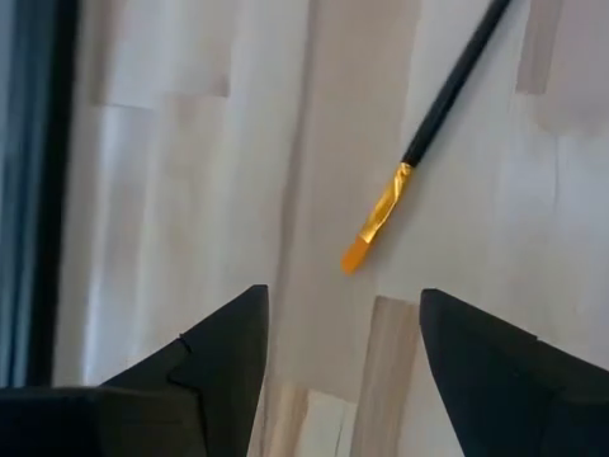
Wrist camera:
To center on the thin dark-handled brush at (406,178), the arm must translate right.
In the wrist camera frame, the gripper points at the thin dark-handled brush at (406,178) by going up.
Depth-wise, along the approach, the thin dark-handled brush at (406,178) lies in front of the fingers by 8 cm.
